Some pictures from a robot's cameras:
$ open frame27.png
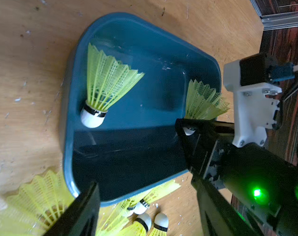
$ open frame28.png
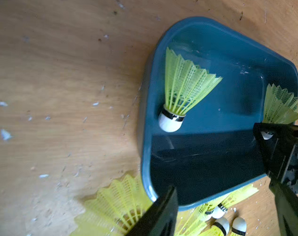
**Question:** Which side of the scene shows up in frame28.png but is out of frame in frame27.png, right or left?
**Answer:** Left.

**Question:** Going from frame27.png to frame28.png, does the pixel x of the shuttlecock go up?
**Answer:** Yes.

